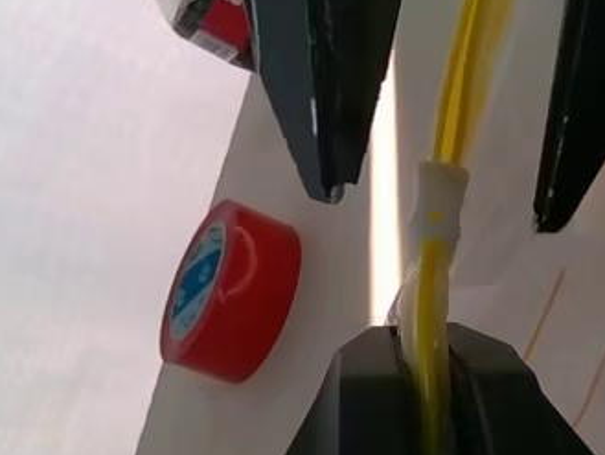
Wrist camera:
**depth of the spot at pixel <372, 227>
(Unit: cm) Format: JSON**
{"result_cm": 38.8}

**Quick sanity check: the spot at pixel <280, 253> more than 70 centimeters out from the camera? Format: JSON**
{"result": false}

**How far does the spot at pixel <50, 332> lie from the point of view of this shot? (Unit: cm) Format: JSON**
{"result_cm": 83.3}

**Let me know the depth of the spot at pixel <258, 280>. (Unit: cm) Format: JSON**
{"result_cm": 44.0}

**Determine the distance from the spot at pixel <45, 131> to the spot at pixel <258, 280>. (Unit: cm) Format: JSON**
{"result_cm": 49.4}

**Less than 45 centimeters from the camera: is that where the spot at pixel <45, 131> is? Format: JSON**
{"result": false}

